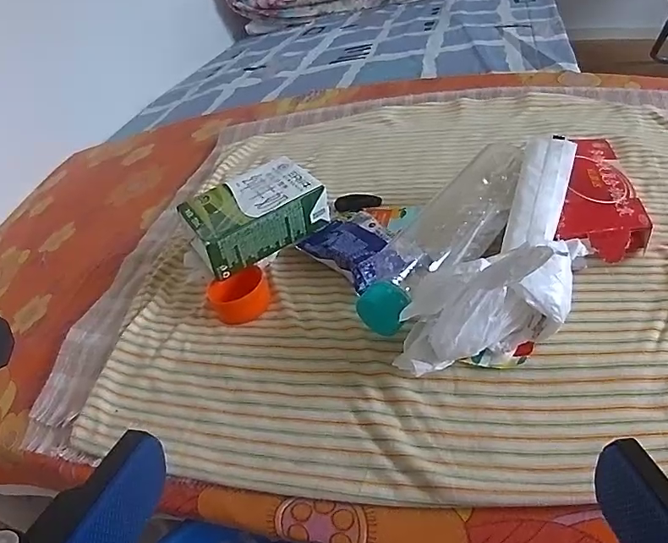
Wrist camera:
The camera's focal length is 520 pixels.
<question>Compared with the spot at pixel <402, 59>, is the spot at pixel <128, 207> farther from the camera?
Options: Yes | No</question>
<answer>No</answer>
<question>Compared with the spot at pixel <262, 425>, is the spot at pixel <636, 177> farther from the camera?
Options: No | Yes</question>
<answer>Yes</answer>
<question>Compared with the spot at pixel <418, 249>, is the spot at pixel <67, 178> farther from the camera?
Options: No | Yes</question>
<answer>Yes</answer>
